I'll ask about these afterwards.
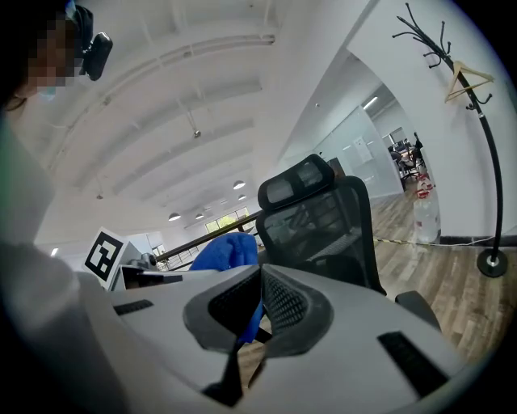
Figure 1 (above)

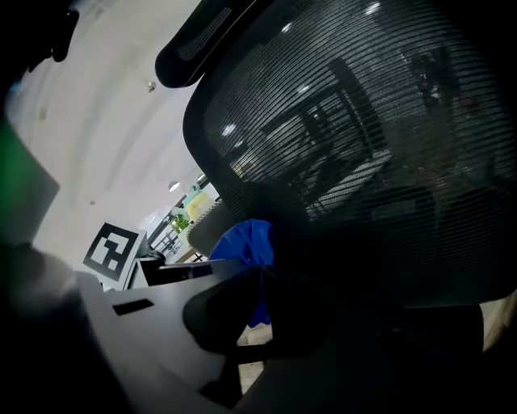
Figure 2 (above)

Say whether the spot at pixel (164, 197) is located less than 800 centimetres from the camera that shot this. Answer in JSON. {"result": true}
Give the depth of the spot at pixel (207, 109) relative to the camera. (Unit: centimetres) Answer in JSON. {"result_cm": 15.7}
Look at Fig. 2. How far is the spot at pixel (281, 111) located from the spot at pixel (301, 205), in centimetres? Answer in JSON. {"result_cm": 11.1}
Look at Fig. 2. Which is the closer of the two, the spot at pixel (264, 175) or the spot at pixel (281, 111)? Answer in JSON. {"result": "spot at pixel (281, 111)"}
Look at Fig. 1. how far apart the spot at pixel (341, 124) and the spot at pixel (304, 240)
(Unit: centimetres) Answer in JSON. {"result_cm": 390.8}
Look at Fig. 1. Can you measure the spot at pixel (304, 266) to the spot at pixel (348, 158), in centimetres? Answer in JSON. {"result_cm": 393.6}
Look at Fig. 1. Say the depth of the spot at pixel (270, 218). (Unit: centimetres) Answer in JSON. {"result_cm": 60.7}
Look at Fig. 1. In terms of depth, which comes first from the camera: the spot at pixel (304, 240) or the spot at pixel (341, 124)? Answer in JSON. {"result": "spot at pixel (304, 240)"}
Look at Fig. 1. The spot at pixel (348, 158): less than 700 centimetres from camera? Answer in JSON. {"result": true}
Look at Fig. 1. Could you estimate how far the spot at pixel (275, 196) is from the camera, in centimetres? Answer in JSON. {"result_cm": 57.6}
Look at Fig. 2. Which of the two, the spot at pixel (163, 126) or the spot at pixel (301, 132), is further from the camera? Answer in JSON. {"result": "spot at pixel (163, 126)"}
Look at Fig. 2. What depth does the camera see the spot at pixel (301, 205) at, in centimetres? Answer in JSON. {"result_cm": 14.7}
